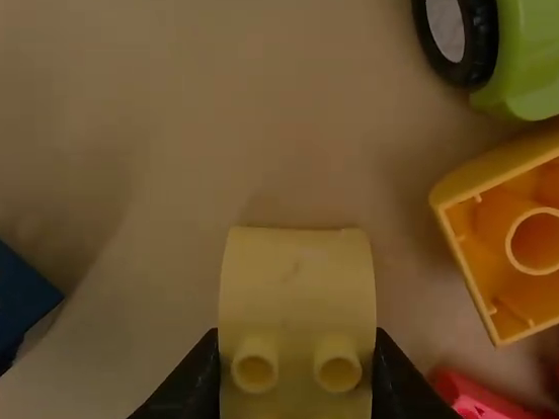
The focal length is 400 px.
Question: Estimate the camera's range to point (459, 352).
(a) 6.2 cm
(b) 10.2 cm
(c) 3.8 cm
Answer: (b)

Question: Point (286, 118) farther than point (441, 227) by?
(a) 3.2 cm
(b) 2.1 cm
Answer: (b)

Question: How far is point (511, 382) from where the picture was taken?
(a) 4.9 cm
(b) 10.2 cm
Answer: (b)

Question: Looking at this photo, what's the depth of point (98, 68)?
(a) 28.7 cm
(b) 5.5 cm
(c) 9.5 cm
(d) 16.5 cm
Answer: (c)

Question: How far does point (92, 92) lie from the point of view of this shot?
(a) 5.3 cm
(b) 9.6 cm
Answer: (b)

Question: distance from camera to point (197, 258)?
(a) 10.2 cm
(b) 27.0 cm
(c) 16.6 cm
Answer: (a)

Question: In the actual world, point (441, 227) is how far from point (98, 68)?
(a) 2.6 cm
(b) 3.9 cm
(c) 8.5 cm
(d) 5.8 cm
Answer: (c)

